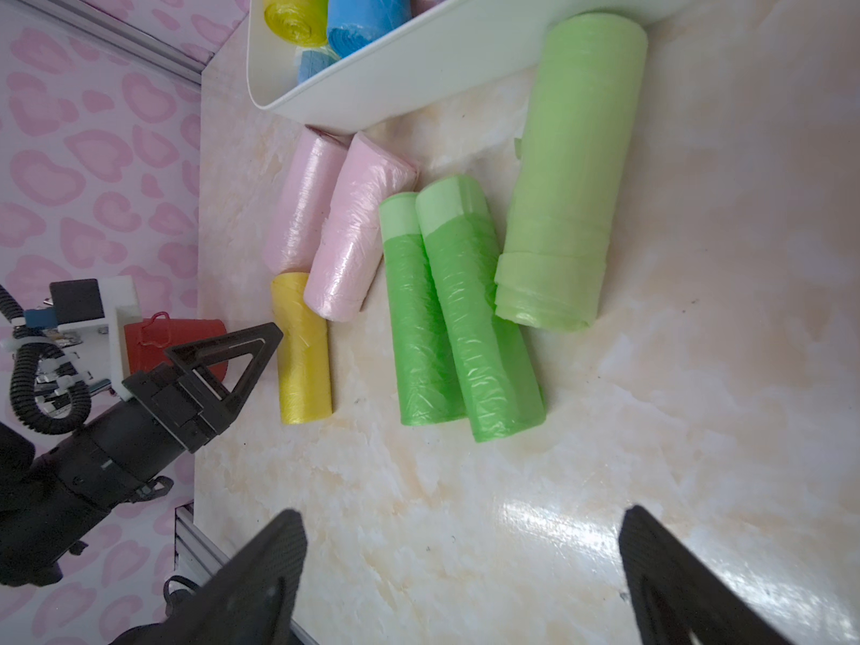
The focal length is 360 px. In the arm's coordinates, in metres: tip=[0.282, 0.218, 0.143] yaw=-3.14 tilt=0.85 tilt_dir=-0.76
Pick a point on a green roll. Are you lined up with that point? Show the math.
Green roll: pixel (583, 99)
Spot straight below the gripper: (610, 441)
Offset right in the picture ≈ 0.007 m, ignoring height (the point only appears left of the landing spot because of the viewpoint)
Offset up in the picture ≈ 0.152 m
Picture right, in the arm's axes = (cos(yaw), sin(yaw)) = (cos(-3.14), sin(-3.14)) = (-1.000, -0.002)
Picture up, in the arm's axes = (-sin(yaw), cos(yaw)) = (0.002, -1.000)
Move = offset right × picture right + offset up × picture up = 0.007 × (-1.000, -0.002) + 0.152 × (0.002, -1.000) = (-0.007, -0.152) m
New position = tip + move = (0.282, 0.218) + (-0.007, -0.152) = (0.275, 0.066) m
Distance to move = √((-0.007)² + (-0.152)²) = 0.152 m
Lined up (within 0.02 m)? 0.152 ≥ 0.02, so no
